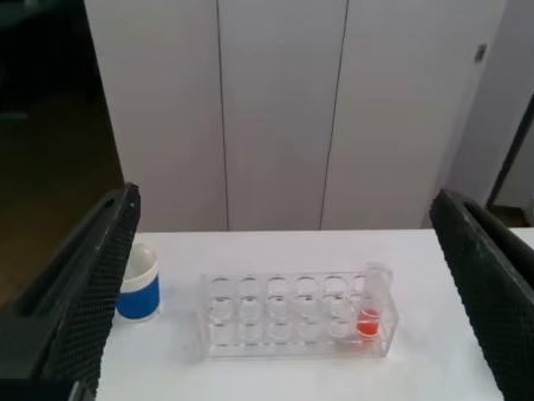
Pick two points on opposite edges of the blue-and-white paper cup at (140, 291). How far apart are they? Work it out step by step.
True size: about 10.1 cm
Edge pixels: (132, 320), (153, 249)
Apparent size = sqrt((153 - 132)^2 + (320 - 249)^2) = 74 px
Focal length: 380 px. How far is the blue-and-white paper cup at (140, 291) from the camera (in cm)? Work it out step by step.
Distance = focal length * true size / apparent size = 380 * 10.1 / 74 = 51.9 cm
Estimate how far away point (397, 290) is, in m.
0.569
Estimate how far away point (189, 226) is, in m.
1.520
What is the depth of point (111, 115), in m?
1.126
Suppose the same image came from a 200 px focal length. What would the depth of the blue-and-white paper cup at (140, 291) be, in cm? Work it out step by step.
Distance = focal length * true size / apparent size = 200 * 10.1 / 74 = 27.3 cm
